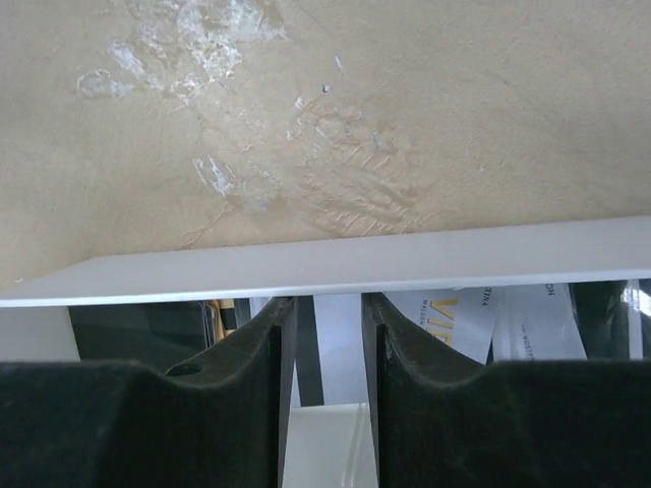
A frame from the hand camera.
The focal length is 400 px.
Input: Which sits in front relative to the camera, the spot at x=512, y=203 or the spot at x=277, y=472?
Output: spot at x=277, y=472
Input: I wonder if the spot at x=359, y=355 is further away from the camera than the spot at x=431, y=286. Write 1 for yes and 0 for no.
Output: 1
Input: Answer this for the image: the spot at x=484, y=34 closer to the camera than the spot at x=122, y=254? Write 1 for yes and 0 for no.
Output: 1
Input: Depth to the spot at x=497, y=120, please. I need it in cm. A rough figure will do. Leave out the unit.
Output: 18
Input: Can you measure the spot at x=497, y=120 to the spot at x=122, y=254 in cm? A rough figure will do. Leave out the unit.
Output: 21
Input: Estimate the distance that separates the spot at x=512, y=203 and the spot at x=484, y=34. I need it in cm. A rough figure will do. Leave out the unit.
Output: 8
